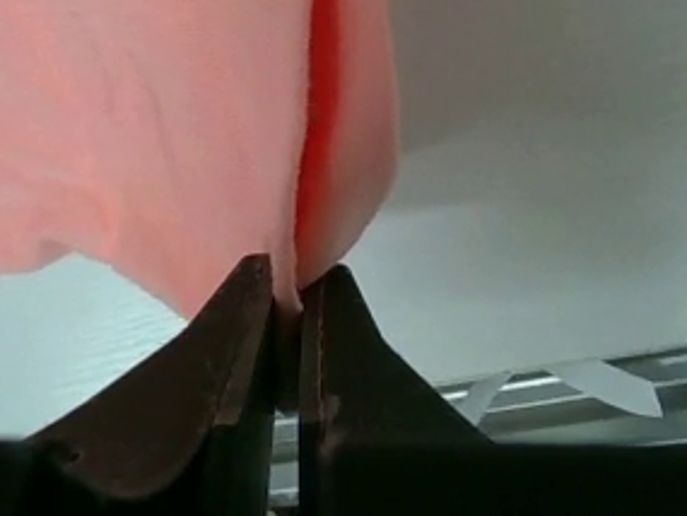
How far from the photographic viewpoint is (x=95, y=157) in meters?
0.197

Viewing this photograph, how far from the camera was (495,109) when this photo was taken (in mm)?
185

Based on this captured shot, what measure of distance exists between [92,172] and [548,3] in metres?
0.100

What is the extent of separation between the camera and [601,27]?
16.7 centimetres

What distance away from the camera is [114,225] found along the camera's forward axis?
0.213 metres

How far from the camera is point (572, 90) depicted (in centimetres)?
17.9

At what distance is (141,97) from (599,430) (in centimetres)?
16.1

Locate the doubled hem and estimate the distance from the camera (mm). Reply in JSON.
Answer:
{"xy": [321, 102], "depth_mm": 176}

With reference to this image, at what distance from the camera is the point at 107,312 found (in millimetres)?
250

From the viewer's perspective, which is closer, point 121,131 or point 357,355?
point 357,355

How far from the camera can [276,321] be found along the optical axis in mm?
130

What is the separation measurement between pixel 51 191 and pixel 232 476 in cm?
13.5

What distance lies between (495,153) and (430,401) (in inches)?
4.36

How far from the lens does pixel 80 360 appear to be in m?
0.272

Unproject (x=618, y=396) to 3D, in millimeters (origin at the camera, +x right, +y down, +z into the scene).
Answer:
(73, 37, 256)

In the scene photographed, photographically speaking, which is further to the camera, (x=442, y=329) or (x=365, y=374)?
(x=442, y=329)

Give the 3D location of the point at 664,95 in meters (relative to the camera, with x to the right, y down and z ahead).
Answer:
(0.061, -0.031, 0.177)

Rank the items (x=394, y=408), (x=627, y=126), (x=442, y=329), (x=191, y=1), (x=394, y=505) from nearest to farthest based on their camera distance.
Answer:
(x=394, y=505), (x=394, y=408), (x=191, y=1), (x=627, y=126), (x=442, y=329)
